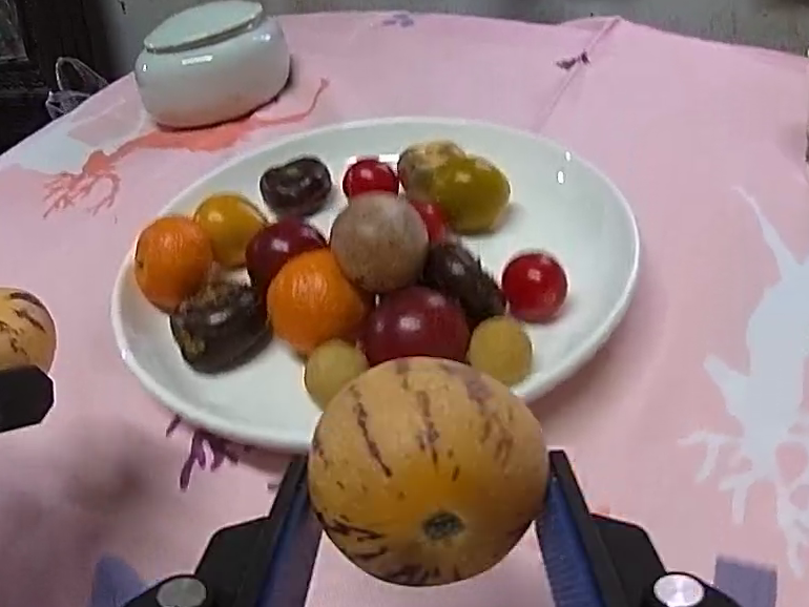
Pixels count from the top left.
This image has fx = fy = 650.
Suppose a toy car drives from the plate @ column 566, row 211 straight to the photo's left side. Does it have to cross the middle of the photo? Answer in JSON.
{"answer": "yes"}
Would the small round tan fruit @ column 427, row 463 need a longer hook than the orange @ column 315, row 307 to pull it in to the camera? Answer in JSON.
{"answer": "no"}
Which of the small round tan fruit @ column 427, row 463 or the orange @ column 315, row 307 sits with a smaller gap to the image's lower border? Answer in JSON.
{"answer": "the small round tan fruit"}
